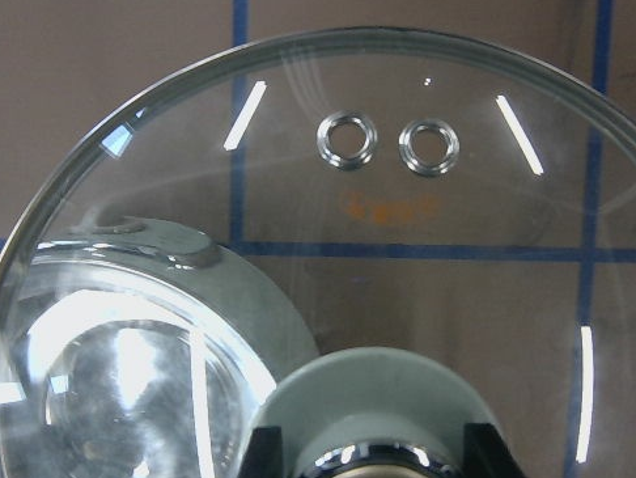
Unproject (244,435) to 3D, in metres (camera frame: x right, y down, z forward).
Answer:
(-0.031, 0.082, 0.256)

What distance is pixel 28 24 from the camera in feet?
1.379

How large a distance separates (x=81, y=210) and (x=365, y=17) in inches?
10.99

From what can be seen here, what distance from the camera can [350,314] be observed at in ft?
1.333

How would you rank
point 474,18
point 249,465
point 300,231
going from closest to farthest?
point 249,465 < point 300,231 < point 474,18

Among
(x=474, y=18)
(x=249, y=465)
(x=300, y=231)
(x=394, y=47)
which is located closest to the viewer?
(x=249, y=465)

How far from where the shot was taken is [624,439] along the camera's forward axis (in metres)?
0.372

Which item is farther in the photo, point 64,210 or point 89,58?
point 89,58

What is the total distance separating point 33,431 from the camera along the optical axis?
19.7 cm

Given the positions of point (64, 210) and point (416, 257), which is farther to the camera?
point (416, 257)

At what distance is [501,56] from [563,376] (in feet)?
0.930

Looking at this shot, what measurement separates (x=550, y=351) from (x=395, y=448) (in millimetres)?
300

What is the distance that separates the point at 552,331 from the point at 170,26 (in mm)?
327

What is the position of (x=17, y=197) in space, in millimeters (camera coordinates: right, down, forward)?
(-214, -30, 434)

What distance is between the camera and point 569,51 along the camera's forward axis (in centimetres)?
39.7

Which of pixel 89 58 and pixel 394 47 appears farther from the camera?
pixel 89 58

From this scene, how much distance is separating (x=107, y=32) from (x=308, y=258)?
21.0 centimetres

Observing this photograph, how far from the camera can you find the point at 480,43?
0.173 metres

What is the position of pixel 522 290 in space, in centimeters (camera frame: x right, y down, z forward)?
(13.4, 3.4, 39.5)

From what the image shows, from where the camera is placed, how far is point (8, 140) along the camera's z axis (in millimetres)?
430

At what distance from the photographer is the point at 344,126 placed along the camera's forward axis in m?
0.220

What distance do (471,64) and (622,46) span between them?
27.6 centimetres

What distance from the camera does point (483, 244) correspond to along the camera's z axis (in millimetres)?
392
